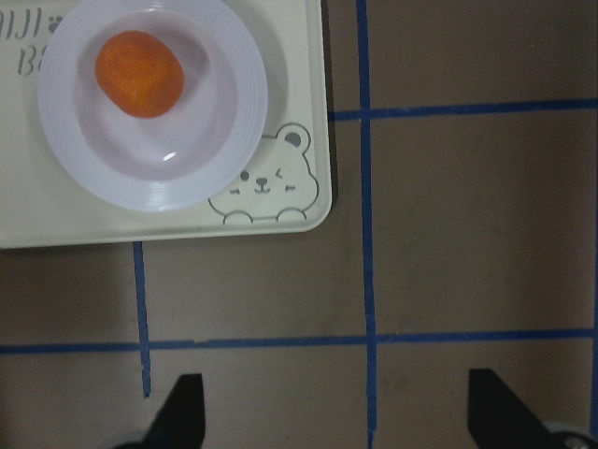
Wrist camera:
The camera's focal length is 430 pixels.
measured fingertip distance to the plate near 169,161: 0.343 metres
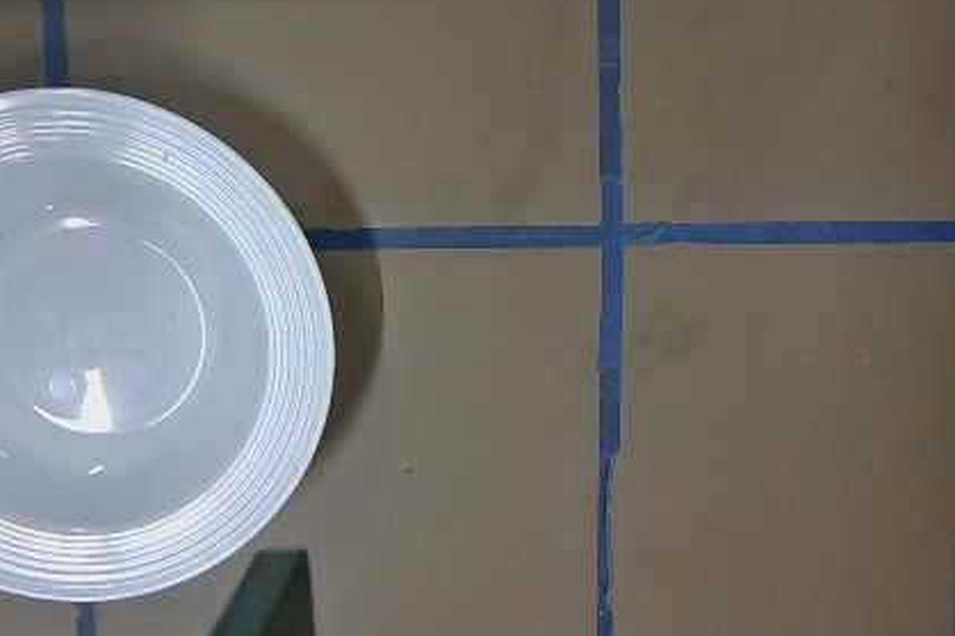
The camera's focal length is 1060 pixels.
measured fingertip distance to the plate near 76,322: 0.385 metres
